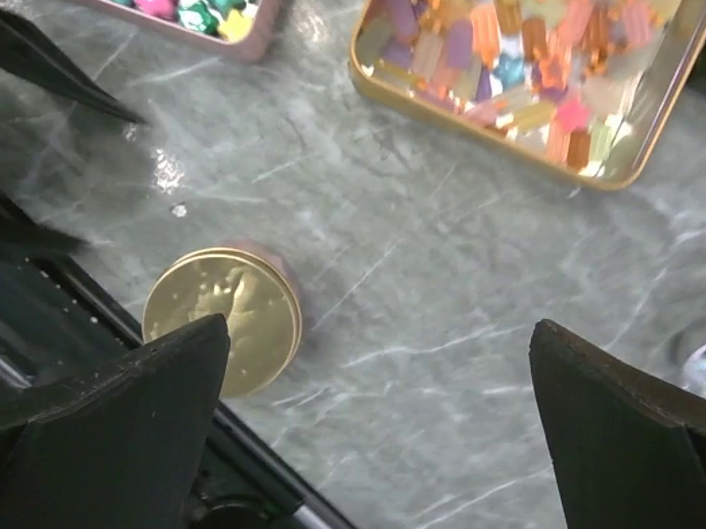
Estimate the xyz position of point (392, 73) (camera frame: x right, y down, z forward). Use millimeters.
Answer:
(24, -116, 321)

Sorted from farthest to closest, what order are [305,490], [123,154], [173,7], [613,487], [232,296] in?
[305,490] > [123,154] > [173,7] > [232,296] > [613,487]

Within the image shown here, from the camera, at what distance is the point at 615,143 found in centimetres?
33.2

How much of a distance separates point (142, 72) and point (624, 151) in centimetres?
30.7

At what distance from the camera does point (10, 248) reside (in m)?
0.30

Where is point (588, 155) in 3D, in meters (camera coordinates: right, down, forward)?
(0.154, -0.072, 0.336)

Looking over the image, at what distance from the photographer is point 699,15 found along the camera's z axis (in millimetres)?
293

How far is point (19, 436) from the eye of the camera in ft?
0.24

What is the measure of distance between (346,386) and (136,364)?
0.28m

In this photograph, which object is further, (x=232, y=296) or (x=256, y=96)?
(x=256, y=96)

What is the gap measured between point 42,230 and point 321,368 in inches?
7.64

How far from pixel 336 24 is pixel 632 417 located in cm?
30.9

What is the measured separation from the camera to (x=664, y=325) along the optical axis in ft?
1.22

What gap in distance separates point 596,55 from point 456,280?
17.0cm

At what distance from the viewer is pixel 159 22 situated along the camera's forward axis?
290 millimetres

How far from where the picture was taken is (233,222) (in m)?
0.35

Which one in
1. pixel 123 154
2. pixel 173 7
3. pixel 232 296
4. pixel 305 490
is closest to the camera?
pixel 232 296

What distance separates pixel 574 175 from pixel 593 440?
0.830 ft

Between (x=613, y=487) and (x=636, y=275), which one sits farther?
(x=636, y=275)

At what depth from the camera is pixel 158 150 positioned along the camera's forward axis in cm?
34.3

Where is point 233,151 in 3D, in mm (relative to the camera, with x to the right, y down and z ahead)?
(-75, -72, 344)

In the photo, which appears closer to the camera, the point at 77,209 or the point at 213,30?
the point at 213,30

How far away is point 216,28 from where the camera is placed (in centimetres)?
31.7
